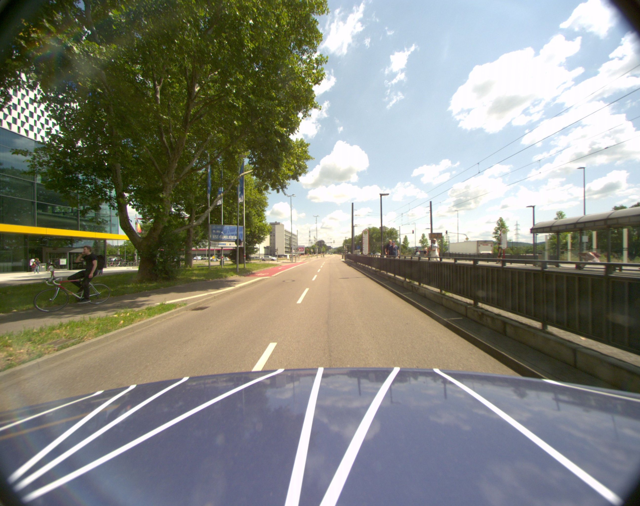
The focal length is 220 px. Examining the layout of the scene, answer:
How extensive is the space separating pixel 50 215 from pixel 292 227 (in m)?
40.3

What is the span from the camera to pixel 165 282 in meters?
11.8

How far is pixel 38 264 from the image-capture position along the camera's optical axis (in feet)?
77.7

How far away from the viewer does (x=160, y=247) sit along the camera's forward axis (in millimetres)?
11800

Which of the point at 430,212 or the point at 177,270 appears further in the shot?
the point at 430,212

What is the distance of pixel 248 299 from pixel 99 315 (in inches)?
164

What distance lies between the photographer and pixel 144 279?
11374 millimetres

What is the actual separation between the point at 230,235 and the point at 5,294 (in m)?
13.5

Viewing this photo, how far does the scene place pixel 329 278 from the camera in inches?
579

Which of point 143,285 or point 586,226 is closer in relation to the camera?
point 143,285

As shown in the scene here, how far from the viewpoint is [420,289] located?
23.7 feet

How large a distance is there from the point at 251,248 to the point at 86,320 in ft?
112

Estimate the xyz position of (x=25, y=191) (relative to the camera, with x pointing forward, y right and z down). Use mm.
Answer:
(36483, -48021, -10406)

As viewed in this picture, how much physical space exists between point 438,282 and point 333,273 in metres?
12.0

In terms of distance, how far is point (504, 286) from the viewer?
3620 millimetres

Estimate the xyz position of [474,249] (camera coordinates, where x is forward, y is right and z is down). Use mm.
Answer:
(40130, 27408, -1115)

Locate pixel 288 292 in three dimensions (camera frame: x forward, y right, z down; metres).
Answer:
(9.81, -1.45, 1.63)

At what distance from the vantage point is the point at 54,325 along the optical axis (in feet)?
18.2

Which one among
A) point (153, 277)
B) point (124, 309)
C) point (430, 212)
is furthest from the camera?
point (430, 212)

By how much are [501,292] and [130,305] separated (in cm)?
1034

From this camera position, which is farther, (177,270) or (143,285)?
(177,270)

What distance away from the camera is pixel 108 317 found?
621 centimetres

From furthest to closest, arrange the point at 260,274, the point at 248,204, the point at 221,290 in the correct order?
the point at 248,204, the point at 260,274, the point at 221,290
